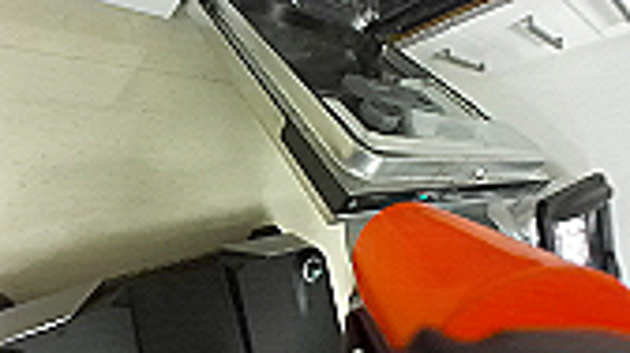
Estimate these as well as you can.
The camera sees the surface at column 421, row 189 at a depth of 0.445 meters.
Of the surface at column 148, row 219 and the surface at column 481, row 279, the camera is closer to the surface at column 481, row 279.
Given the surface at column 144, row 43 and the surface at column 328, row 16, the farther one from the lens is the surface at column 328, row 16.
